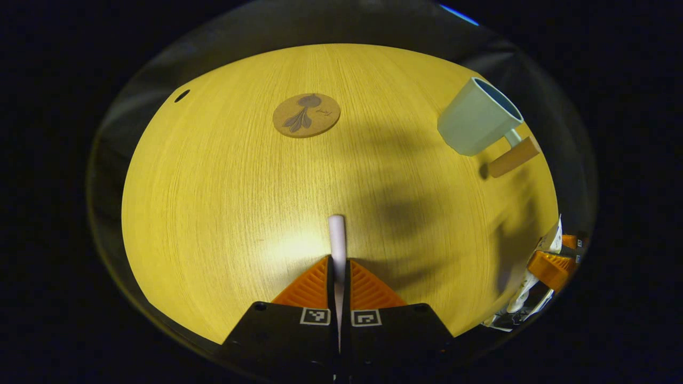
How much more distant from the viewpoint is pixel column 348, row 99 than pixel column 331, row 293? Round it.
Answer:
It's 10cm farther away.
Distance of pixel column 363, row 162 relative to pixel column 388, row 192? Round it.
Answer:
Around 4cm, point to point.
If you stretched a string from pixel column 348, row 99 straight to pixel column 205, row 183, how long would it be? Round it.
Answer:
My estimate is 21cm.
Estimate how far from the lens pixel column 205, row 183 is. Round it.
Answer:
About 15cm.
